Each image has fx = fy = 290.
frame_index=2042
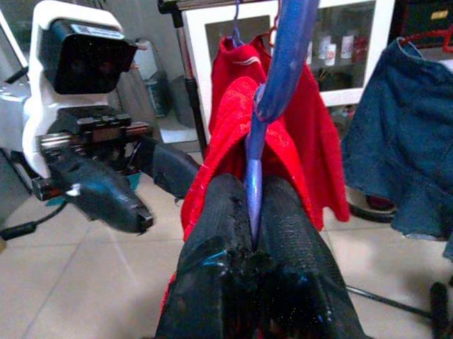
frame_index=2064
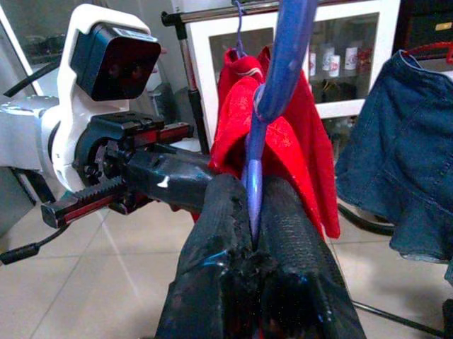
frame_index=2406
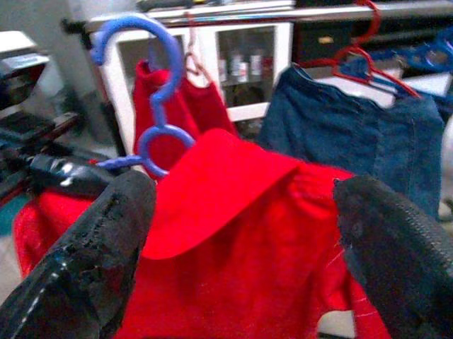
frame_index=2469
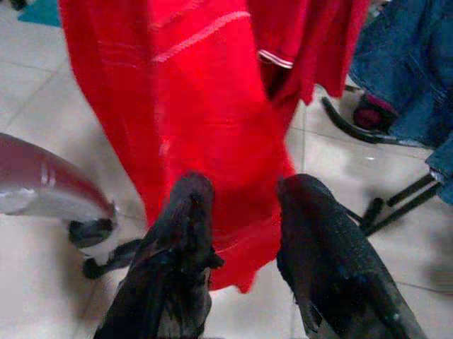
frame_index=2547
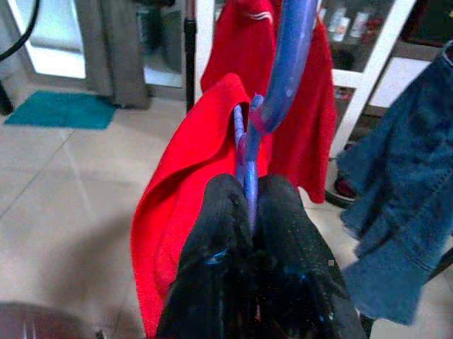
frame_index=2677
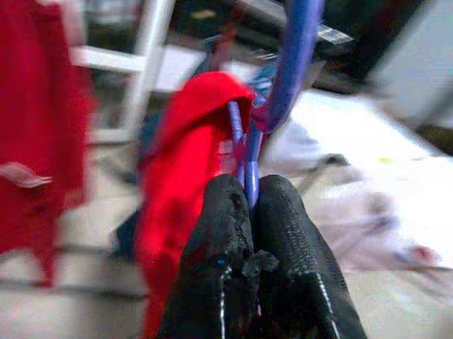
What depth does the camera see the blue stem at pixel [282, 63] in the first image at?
Approximately 5.9 cm.
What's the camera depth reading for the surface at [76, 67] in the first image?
The surface at [76, 67] in the first image sits about 16.0 cm away.
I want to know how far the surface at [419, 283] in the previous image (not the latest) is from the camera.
The camera is 41.5 cm from the surface at [419, 283] in the previous image (not the latest).
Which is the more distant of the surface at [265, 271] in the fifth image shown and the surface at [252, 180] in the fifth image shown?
The surface at [252, 180] in the fifth image shown is deeper.
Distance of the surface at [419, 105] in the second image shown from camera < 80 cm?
Yes
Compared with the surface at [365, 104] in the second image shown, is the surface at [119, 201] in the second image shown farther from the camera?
No
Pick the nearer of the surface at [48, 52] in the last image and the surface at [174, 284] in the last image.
It looks like the surface at [174, 284] in the last image is nearer.
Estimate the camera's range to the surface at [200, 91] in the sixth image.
Roughly 16.3 cm from the viewpoint.
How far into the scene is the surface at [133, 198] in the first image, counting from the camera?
About 13.3 cm from the camera.
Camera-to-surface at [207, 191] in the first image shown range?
Roughly 8.0 cm.
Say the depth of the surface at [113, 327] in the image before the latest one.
About 79.1 cm.
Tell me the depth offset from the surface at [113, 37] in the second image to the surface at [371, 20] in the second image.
80.3 cm farther.
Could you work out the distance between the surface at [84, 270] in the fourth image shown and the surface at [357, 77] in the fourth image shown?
Approximately 86.1 cm.
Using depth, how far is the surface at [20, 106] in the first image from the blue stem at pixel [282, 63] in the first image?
Just about 21.8 cm.
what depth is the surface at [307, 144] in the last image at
65.4 cm, roughly.
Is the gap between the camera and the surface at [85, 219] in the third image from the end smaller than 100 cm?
Yes
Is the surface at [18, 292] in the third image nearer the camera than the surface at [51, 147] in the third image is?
Yes
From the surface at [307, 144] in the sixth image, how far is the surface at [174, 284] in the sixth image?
~63.4 cm
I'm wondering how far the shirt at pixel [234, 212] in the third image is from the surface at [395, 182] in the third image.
They're about 43.9 cm apart.
